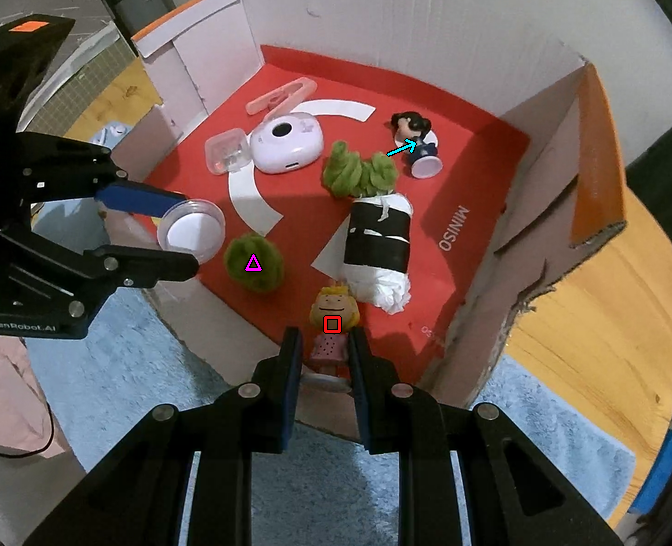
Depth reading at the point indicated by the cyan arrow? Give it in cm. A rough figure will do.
I'd say 17 centimeters.

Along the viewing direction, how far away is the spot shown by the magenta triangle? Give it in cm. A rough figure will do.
The camera is 14 centimeters from the spot shown by the magenta triangle.

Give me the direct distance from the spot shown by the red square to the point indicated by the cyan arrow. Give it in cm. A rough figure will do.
13 centimeters

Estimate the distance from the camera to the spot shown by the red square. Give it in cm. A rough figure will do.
It's roughly 12 centimeters from the lens.

